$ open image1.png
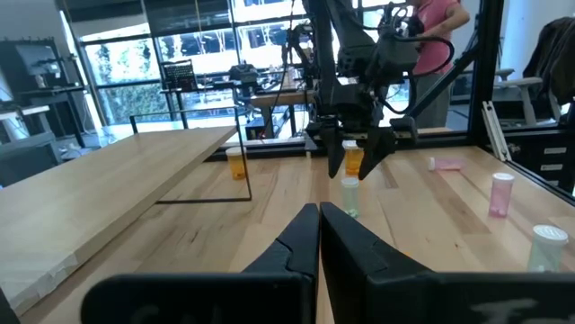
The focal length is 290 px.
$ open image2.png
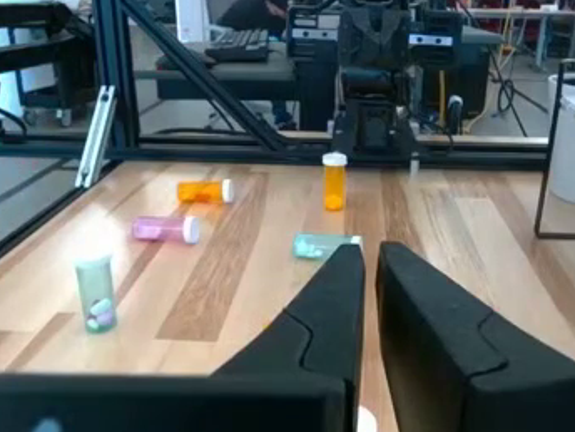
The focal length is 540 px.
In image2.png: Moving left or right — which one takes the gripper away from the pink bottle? Right.
